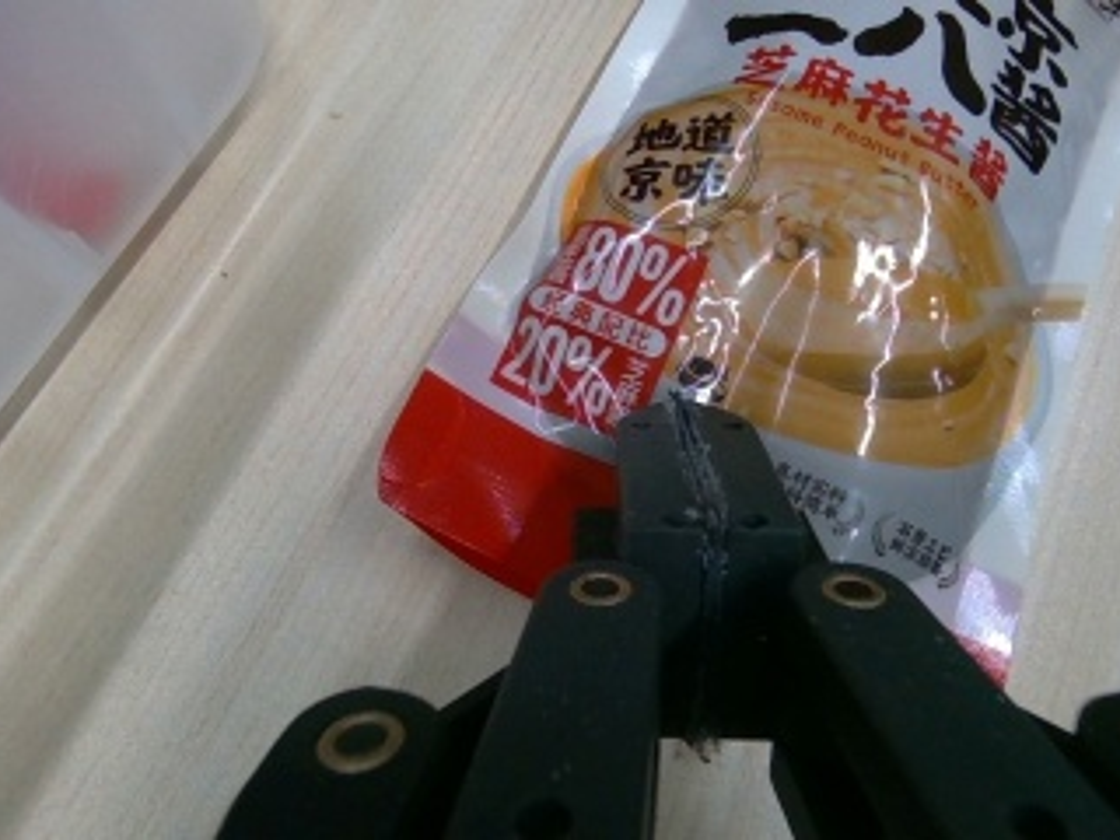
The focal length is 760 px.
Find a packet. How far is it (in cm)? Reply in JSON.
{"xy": [775, 257], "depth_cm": 10.9}
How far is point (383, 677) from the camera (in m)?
0.105
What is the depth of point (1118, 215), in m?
0.139
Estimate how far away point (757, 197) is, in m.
0.111
